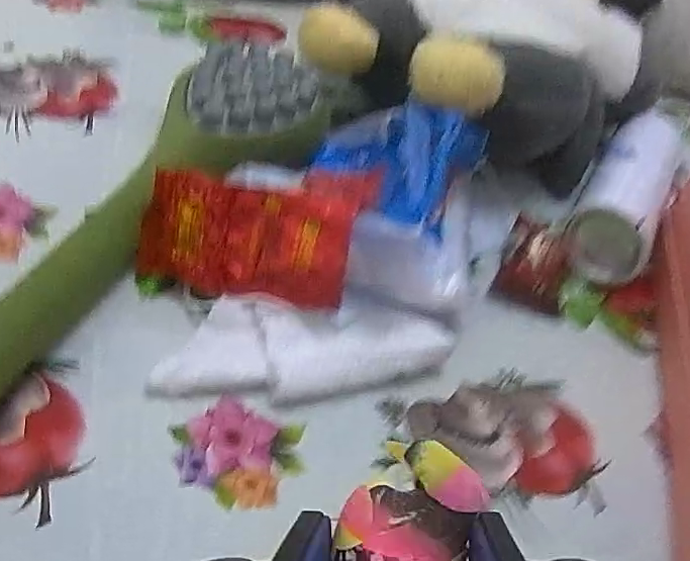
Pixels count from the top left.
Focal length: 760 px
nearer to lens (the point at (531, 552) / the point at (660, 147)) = The point at (531, 552).
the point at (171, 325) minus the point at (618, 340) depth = -87 mm.
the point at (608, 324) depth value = 451 mm.
